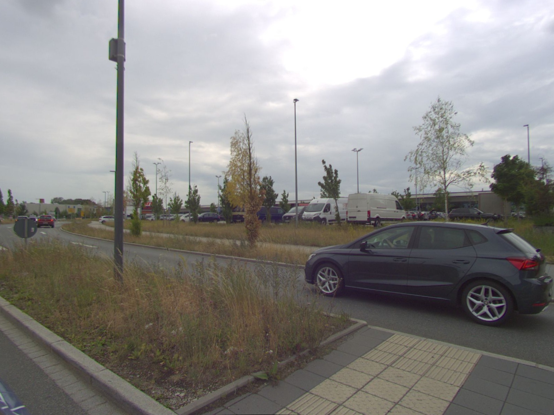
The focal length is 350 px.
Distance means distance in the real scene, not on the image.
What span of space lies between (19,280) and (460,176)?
15328mm

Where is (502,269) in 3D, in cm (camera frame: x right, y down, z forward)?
(305, 82, 483)

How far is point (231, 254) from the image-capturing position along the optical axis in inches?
525

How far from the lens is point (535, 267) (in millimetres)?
4571

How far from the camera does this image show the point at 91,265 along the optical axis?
847cm

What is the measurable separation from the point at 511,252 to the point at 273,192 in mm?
27592

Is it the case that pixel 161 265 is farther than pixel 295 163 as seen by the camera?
No

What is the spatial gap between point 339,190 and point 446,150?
9.27 metres

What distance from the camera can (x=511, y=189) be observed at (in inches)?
1107

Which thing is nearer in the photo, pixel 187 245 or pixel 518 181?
pixel 187 245

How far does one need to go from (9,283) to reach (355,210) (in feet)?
72.0

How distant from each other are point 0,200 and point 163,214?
52919mm

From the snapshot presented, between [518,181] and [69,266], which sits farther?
[518,181]

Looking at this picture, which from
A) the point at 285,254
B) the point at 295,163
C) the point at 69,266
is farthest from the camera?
the point at 295,163

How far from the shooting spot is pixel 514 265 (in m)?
4.72

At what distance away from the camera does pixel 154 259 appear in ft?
40.2

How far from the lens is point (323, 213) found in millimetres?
29172

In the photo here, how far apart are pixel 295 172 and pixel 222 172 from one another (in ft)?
22.4

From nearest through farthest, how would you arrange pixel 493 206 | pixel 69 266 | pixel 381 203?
pixel 69 266, pixel 381 203, pixel 493 206

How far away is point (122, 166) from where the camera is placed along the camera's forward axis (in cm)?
573

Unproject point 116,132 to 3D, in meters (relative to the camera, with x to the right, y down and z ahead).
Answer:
(-2.74, -1.24, 5.77)

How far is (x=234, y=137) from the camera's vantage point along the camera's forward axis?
24.6m

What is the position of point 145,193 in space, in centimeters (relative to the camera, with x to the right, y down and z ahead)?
(-838, -87, 2170)
